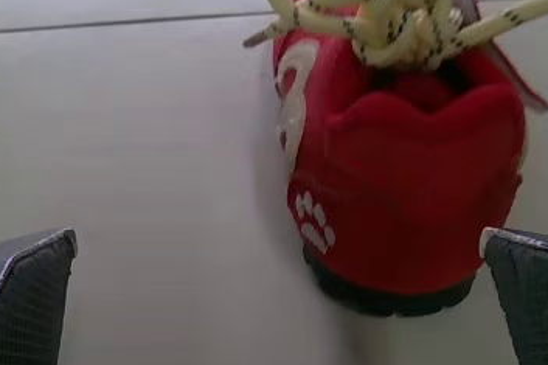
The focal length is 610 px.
The width of the red shoe is 5.6 cm.
Measured from the camera, the red shoe is 13.7 cm away.
